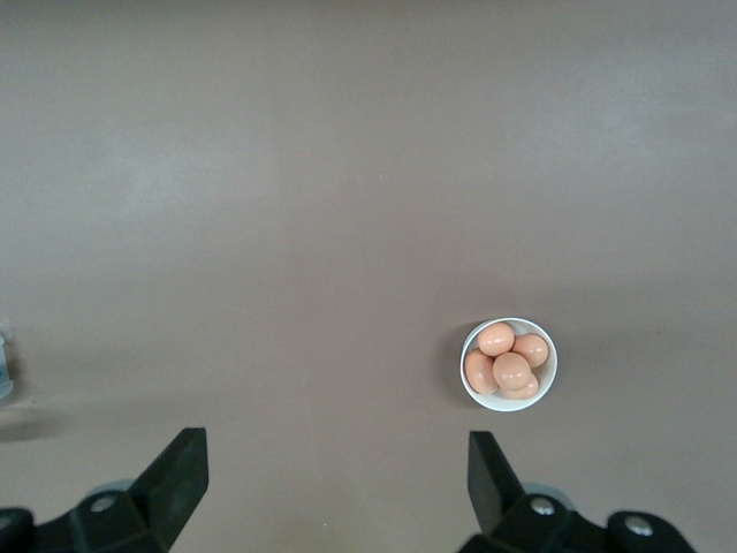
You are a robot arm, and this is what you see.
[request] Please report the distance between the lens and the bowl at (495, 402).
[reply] 54.7 centimetres
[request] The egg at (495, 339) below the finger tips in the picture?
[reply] no
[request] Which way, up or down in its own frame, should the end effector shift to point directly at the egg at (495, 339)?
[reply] down
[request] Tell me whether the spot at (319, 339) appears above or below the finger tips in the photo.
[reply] above
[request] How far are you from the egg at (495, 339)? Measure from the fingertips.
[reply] 40.1 centimetres
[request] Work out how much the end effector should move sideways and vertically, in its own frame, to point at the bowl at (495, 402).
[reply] 16.7 centimetres to the right, 13.7 centimetres down
